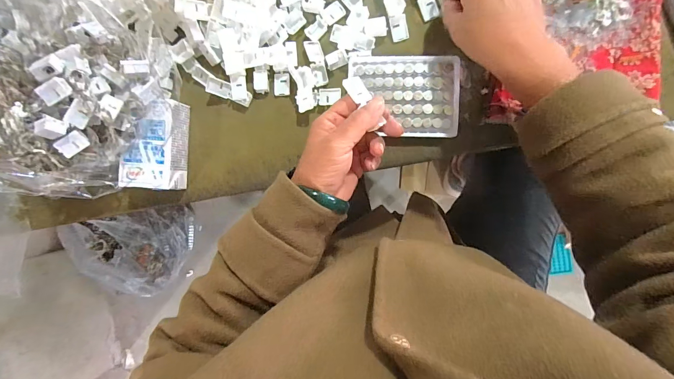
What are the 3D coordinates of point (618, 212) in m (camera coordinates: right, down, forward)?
(0.211, 0.017, 0.245)

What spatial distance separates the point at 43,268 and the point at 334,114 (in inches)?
43.57

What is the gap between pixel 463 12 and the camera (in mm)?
318

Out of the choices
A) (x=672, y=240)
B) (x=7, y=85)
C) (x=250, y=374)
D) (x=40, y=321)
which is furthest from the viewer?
(x=40, y=321)

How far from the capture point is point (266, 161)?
41.7cm

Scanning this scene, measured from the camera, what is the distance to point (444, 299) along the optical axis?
0.23 metres

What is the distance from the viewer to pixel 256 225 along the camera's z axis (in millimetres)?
300

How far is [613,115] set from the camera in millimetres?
244

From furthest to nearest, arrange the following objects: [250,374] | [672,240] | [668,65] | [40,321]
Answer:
[40,321] → [668,65] → [672,240] → [250,374]

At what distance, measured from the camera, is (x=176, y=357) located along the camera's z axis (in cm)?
29.3

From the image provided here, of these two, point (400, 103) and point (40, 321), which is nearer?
point (400, 103)

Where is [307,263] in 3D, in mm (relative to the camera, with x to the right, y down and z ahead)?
(-28, 71, 316)

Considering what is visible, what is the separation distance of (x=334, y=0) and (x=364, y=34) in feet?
0.20

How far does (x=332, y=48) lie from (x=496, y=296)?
0.33 metres

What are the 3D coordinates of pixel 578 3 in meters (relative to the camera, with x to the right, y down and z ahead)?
(0.258, -0.199, 0.350)

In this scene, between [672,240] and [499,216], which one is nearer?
[672,240]

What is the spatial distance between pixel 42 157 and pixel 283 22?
30.9 centimetres

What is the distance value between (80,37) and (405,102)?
14.60 inches

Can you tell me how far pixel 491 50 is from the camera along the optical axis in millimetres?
300

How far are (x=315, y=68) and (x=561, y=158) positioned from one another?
278mm

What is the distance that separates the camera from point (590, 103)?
0.25 m

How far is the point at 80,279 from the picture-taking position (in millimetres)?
1044

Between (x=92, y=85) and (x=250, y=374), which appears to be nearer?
(x=250, y=374)
